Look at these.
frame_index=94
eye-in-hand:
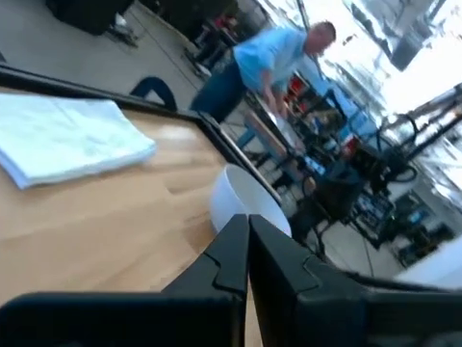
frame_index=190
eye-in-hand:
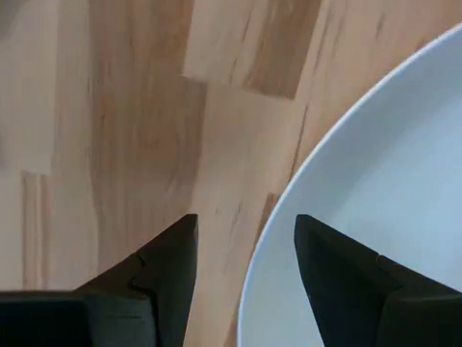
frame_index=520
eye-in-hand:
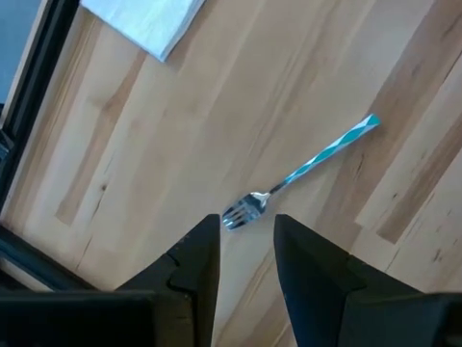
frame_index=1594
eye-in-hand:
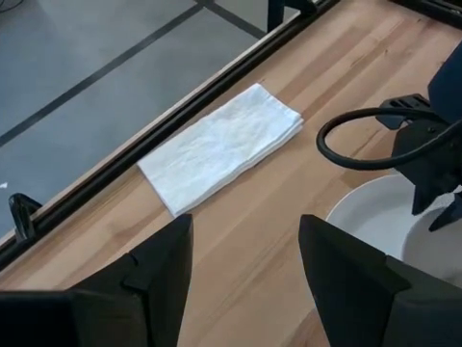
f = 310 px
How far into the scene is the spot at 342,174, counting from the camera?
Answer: About 0.44 m from the camera.
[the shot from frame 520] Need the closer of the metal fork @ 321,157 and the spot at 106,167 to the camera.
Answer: I'd say the metal fork @ 321,157.
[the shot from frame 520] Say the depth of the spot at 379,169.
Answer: The spot at 379,169 sits about 0.30 m away.
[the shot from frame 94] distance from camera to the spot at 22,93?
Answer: 0.36 m or so.
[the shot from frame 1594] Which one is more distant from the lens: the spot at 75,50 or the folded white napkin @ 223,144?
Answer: Looks like the spot at 75,50.
